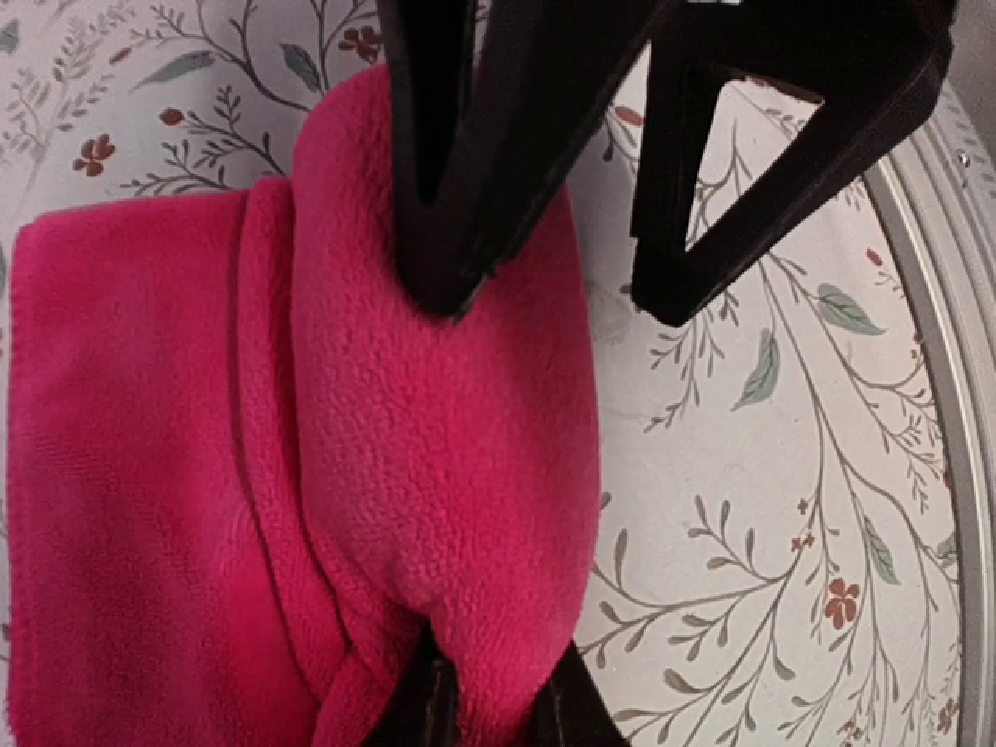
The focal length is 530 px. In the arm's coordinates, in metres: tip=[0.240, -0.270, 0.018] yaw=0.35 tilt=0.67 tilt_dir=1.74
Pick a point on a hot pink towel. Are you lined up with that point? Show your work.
Hot pink towel: pixel (274, 470)
Going straight down, the gripper lands at: (482, 608)
Error right in the picture: about -0.045 m
Error up in the picture: about 0.031 m
Picture right, in the arm's axes = (cos(yaw), sin(yaw)) = (cos(0.35), sin(0.35)) = (0.939, 0.343)
Picture up, in the arm's axes = (-sin(yaw), cos(yaw)) = (-0.343, 0.939)
Move = error right * picture right + error up * picture up = -0.045 * (0.939, 0.343) + 0.031 * (-0.343, 0.939) = (-0.053, 0.014) m
Target = tip + move = (0.240, -0.270) + (-0.053, 0.014) = (0.187, -0.256) m
Distance to move = sqrt((-0.053)^2 + 0.014^2) = 0.055 m
Lined up (within 0.02 m)? 0.055 >= 0.02, so no
